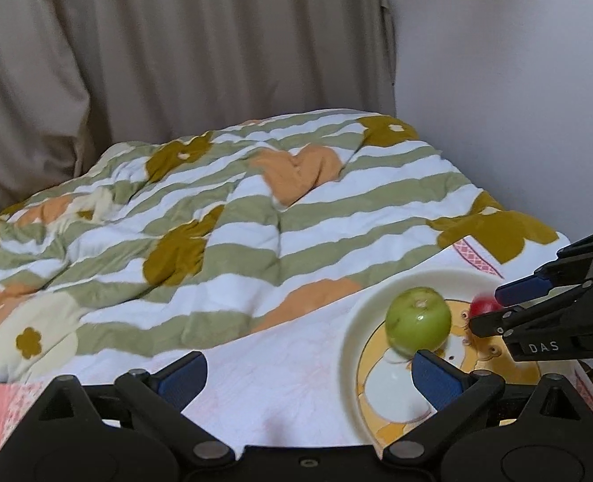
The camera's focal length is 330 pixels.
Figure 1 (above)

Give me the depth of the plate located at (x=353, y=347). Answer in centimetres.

24.3

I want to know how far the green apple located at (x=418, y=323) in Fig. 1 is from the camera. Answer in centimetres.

22.2

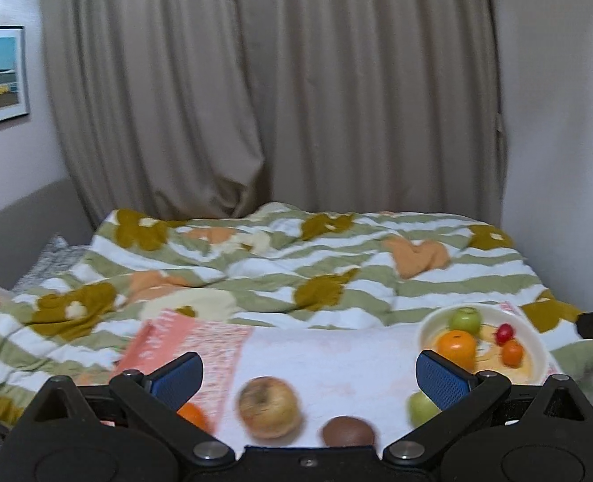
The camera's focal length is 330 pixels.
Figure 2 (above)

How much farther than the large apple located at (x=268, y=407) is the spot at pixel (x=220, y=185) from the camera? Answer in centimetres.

118.2

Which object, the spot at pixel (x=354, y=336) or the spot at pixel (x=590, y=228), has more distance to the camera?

spot at pixel (x=590, y=228)

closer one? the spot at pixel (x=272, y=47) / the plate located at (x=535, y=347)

plate located at (x=535, y=347)

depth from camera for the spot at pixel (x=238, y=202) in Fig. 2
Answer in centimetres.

154.4

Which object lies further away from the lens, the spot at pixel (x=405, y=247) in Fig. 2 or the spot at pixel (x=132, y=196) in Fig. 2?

spot at pixel (x=132, y=196) in Fig. 2

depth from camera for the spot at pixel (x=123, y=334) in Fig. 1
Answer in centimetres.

51.9

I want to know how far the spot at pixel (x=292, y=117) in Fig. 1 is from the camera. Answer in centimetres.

111.7

